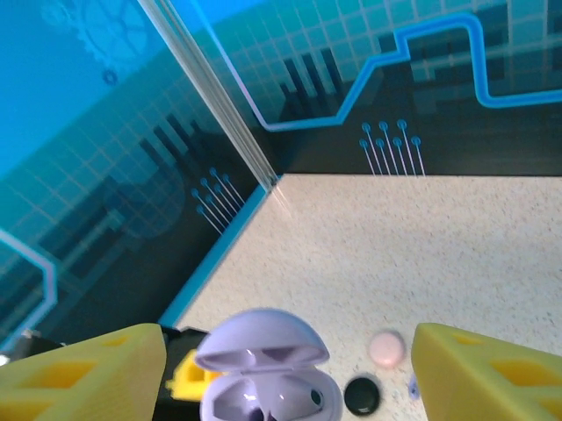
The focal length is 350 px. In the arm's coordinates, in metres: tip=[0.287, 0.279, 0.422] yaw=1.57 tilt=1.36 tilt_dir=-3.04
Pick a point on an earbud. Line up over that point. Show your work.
Earbud: pixel (309, 399)
Where the gripper would land: (335, 394)
Error right in the image ≈ -0.008 m
Error up in the image ≈ -0.002 m
Image right, in the arm's axes = (cos(yaw), sin(yaw)) = (cos(1.57), sin(1.57)) = (0.001, 1.000)
Image up, in the arm's axes = (-sin(yaw), cos(yaw)) = (-1.000, 0.001)
Move = error right × image right + error up × image up = -0.008 × (0.001, 1.000) + (-0.002) × (-1.000, 0.001) = (0.002, -0.008) m
Goal = tip + move = (0.287, 0.279) + (0.002, -0.008) = (0.289, 0.271) m
Distance to move = √(0.002² + (-0.008)²) = 0.008 m
Already lined up (within 0.02 m)? 0.008 < 0.02, so yes
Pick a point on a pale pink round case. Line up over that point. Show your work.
Pale pink round case: pixel (385, 347)
Where the gripper would land: (335, 394)
Error right in the image ≈ -0.031 m (measured in the arm's xy plane; from this camera angle, the point appears right of the landing spot)
Error up in the image ≈ 0.198 m
Image right, in the arm's axes = (cos(yaw), sin(yaw)) = (cos(1.57), sin(1.57)) = (0.001, 1.000)
Image up, in the arm's axes = (-sin(yaw), cos(yaw)) = (-1.000, 0.001)
Move = error right × image right + error up × image up = -0.031 × (0.001, 1.000) + 0.198 × (-1.000, 0.001) = (-0.198, -0.031) m
Goal = tip + move = (0.287, 0.279) + (-0.198, -0.031) = (0.089, 0.248) m
Distance to move = √((-0.198)² + (-0.031)²) = 0.200 m
Already lined up (within 0.02 m)? 0.200 ≥ 0.02, so no
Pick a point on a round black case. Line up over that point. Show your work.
Round black case: pixel (362, 396)
Where the gripper would land: (335, 394)
Error right in the image ≈ -0.077 m (measured in the arm's xy plane; from this camera angle, the point appears right of the landing spot)
Error up in the image ≈ 0.143 m
Image right, in the arm's axes = (cos(yaw), sin(yaw)) = (cos(1.57), sin(1.57)) = (0.001, 1.000)
Image up, in the arm's axes = (-sin(yaw), cos(yaw)) = (-1.000, 0.001)
Move = error right × image right + error up × image up = -0.077 × (0.001, 1.000) + 0.143 × (-1.000, 0.001) = (-0.143, -0.077) m
Goal = tip + move = (0.287, 0.279) + (-0.143, -0.077) = (0.144, 0.202) m
Distance to move = √((-0.143)² + (-0.077)²) = 0.162 m
Already lined up (within 0.02 m)? 0.162 ≥ 0.02, so no
